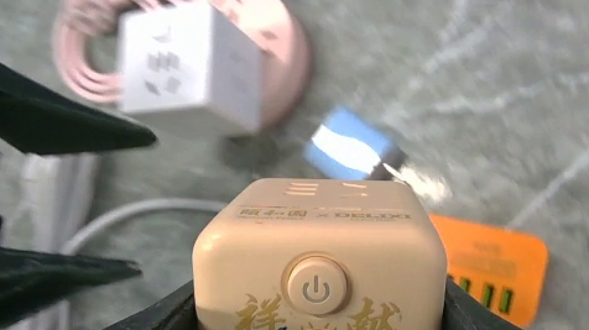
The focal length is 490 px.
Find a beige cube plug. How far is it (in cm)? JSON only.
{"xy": [322, 273], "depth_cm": 10.2}
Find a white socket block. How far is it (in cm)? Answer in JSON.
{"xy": [189, 69], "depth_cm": 26.0}
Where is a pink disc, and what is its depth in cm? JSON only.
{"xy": [250, 4], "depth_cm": 32.1}
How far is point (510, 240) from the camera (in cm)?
25.4
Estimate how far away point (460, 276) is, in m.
0.260
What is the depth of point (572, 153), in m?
0.278
